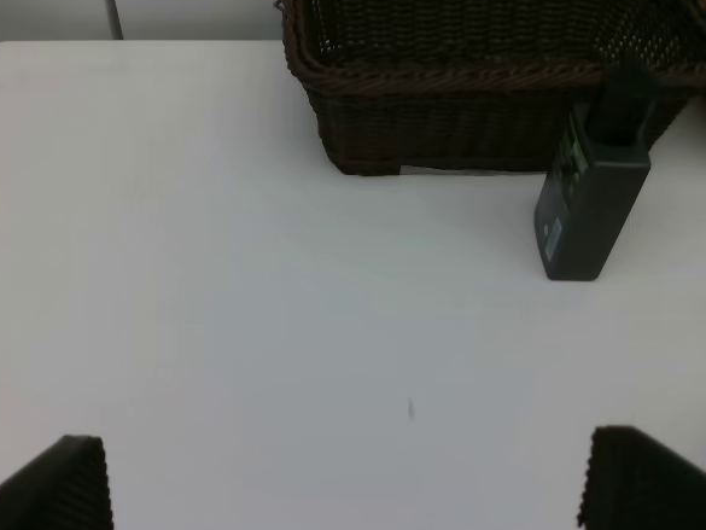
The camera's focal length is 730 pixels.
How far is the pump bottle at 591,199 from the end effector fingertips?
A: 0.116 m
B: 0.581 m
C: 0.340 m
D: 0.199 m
C
